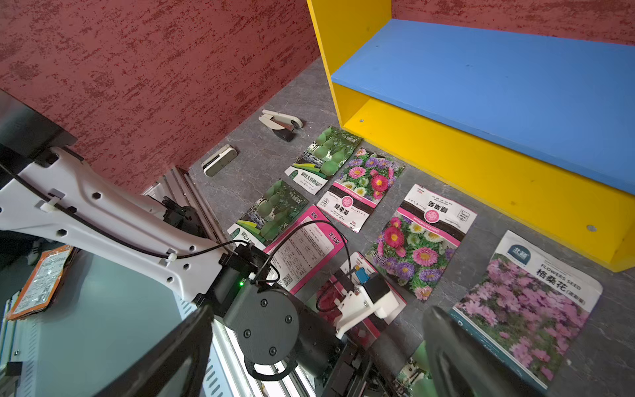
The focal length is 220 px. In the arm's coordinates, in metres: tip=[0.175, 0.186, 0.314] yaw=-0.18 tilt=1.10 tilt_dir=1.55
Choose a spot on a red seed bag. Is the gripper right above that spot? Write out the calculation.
Red seed bag: at (328, 298)
Going straight down, the gripper lands at: (374, 350)
Error right in the picture ≈ -0.067 m
Error up in the picture ≈ 0.071 m
Picture right, in the arm's axes = (cos(yaw), sin(yaw)) = (cos(-0.18), sin(-0.18)) = (0.984, -0.179)
Picture up, in the arm's axes = (-sin(yaw), cos(yaw)) = (0.179, 0.984)
Move = error right * picture right + error up * picture up = -0.067 * (0.984, -0.179) + 0.071 * (0.179, 0.984) = (-0.053, 0.082) m
Goal = tip + move = (0.175, 0.186) + (-0.053, 0.082) = (0.122, 0.268) m
Length of the move = sqrt((-0.053)^2 + 0.082^2) = 0.098 m
Lined up (within 0.02 m)? 0.098 >= 0.02, so no
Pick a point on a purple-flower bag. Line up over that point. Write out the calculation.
Purple-flower bag: at (526, 309)
Going straight down, the gripper lands at: (374, 350)
Error right in the picture ≈ 0.207 m
Error up in the picture ≈ 0.042 m
Picture right, in the arm's axes = (cos(yaw), sin(yaw)) = (cos(-0.18), sin(-0.18)) = (0.984, -0.179)
Picture up, in the arm's axes = (-sin(yaw), cos(yaw)) = (0.179, 0.984)
Move = error right * picture right + error up * picture up = 0.207 * (0.984, -0.179) + 0.042 * (0.179, 0.984) = (0.211, 0.004) m
Goal = tip + move = (0.175, 0.186) + (0.211, 0.004) = (0.386, 0.190) m
Length of the move = sqrt(0.211^2 + 0.004^2) = 0.211 m
Already lined up (within 0.02 m)? 0.211 >= 0.02, so no
